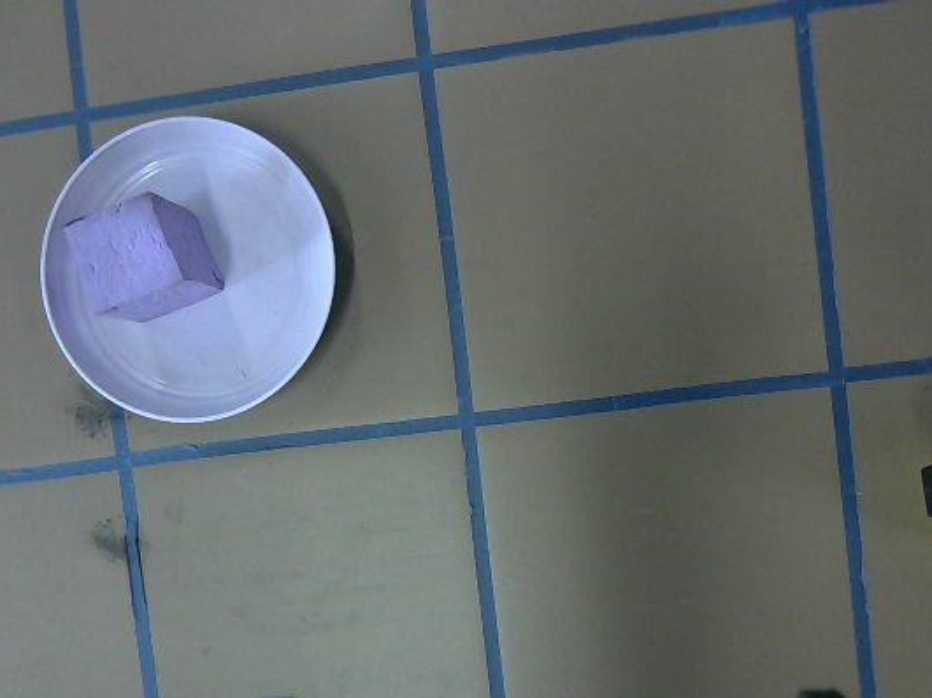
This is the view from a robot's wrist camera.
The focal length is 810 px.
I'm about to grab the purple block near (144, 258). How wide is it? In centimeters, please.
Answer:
8.2 cm.
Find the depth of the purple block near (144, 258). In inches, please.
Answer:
19.3 in.
